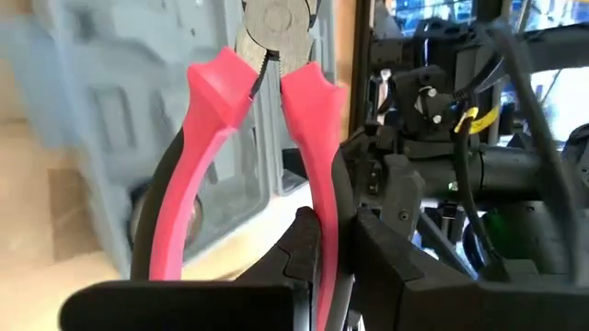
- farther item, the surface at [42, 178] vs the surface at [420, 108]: the surface at [420, 108]
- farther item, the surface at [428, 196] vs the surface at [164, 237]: the surface at [428, 196]
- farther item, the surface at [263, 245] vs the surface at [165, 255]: the surface at [263, 245]
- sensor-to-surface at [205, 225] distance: 222 millimetres
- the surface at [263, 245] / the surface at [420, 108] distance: 191 millimetres
